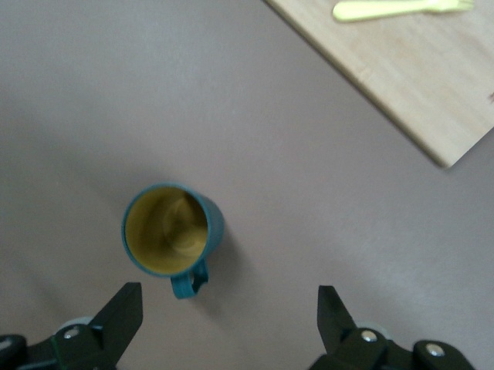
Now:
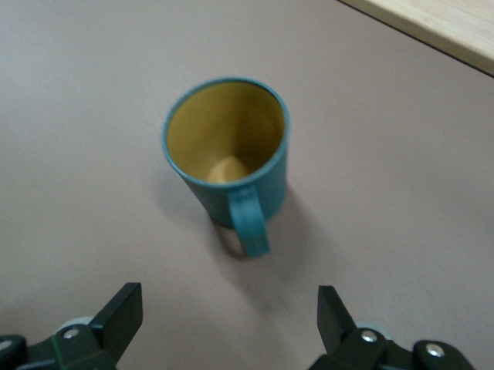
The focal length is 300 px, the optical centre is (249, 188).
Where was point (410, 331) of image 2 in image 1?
[296, 330]
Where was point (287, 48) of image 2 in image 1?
[234, 84]
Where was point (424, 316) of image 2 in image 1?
[306, 321]
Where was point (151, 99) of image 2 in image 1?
[114, 134]
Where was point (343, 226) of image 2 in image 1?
[263, 259]
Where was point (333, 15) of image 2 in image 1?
[281, 45]
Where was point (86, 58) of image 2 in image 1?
[45, 79]
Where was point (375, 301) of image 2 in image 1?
[278, 311]
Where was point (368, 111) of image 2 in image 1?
[296, 160]
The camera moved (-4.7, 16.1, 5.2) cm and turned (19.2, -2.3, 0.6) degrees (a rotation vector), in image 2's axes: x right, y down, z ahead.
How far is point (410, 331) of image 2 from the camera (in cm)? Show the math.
Same point in image 1: (296, 330)
Lens distortion: small
Corrected for the turn = (296, 330) rotated by (-19.2, 2.3, -0.6) degrees = (325, 485)
Disparity in y = 485 - 331 = 154 px
Pixels from centre = 485 - 188 = 297 px
Depth = (focal length × move down - pixels from centre × move ahead) / disparity = (300 × 16.1 - 297 × 5.2) / 154 = (4830 - 1544.4) / 154 = 3285.6 / 154 = 21.3 cm
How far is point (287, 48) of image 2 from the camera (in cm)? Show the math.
Same point in image 1: (234, 84)
Lens distortion: small
Corrected for the turn = (234, 84) rotated by (-19.2, 2.3, -0.6) degrees = (246, 189)
Disparity in y = 189 - 48 = 141 px
Pixels from centre = 189 - 188 = 1 px
Depth = (focal length × move down - pixels from centre × move ahead) / disparity = (300 × 16.1 - 1 × 5.2) / 141 = (4830 - 5.2) / 141 = 4824.8 / 141 = 34.2 cm
